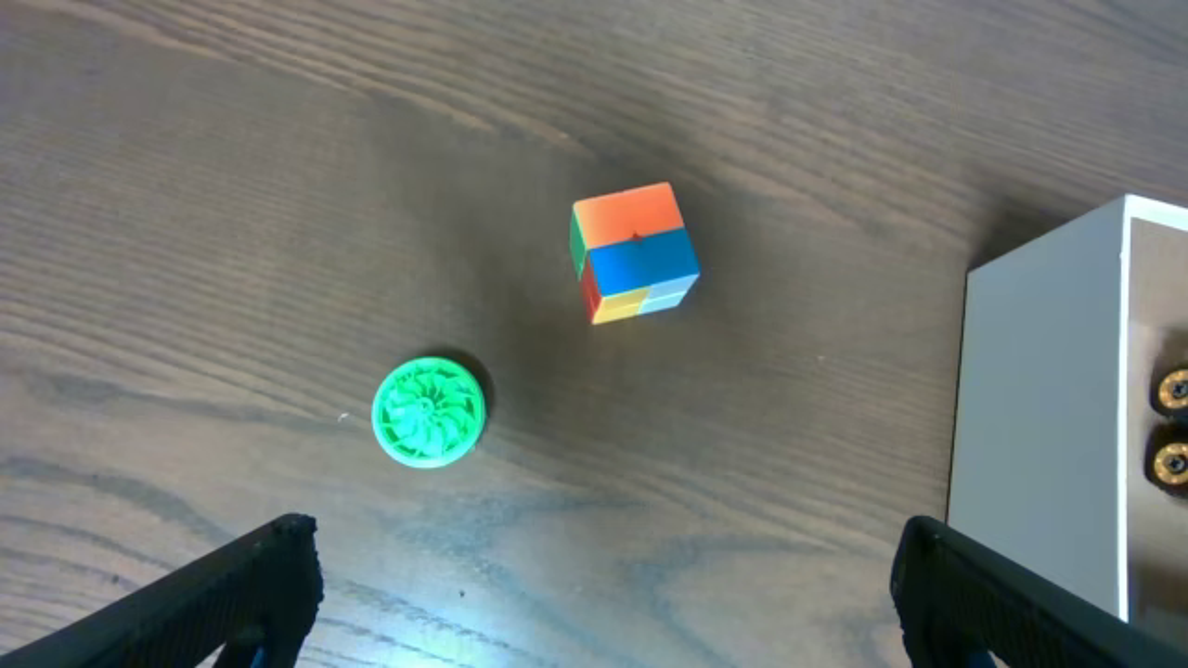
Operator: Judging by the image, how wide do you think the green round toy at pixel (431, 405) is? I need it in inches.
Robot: about 2.0 inches
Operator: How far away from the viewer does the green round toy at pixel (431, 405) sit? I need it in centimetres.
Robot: about 28.0 centimetres
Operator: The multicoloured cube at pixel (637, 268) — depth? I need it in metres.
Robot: about 0.280 metres
